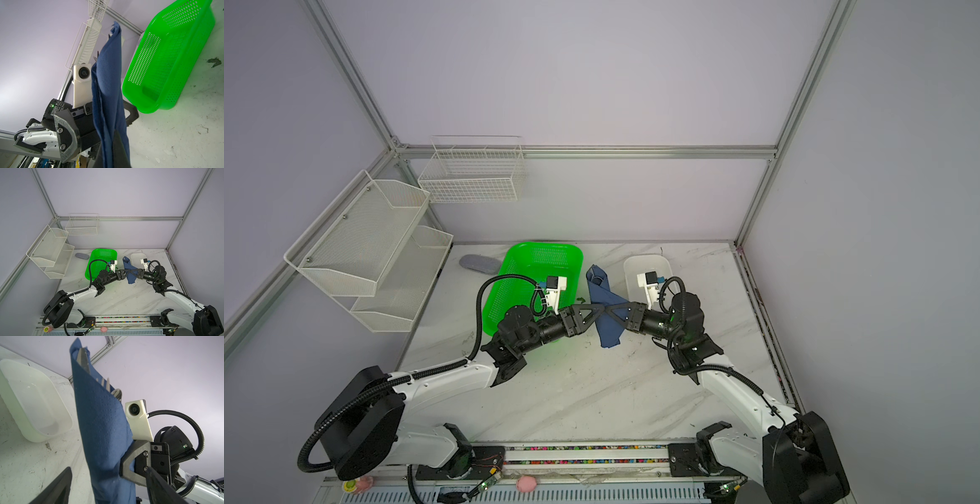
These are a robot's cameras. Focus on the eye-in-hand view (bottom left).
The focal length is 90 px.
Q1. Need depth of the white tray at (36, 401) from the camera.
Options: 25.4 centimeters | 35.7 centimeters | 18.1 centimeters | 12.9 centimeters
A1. 35.7 centimeters

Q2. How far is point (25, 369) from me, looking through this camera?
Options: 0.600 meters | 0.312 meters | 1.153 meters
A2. 0.312 meters

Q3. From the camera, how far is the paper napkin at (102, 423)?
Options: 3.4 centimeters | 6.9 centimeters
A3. 6.9 centimeters

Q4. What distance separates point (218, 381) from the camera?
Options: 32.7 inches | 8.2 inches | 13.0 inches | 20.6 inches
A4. 20.6 inches

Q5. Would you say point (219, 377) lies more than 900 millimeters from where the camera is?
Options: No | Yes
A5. No

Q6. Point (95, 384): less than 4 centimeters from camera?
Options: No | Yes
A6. No

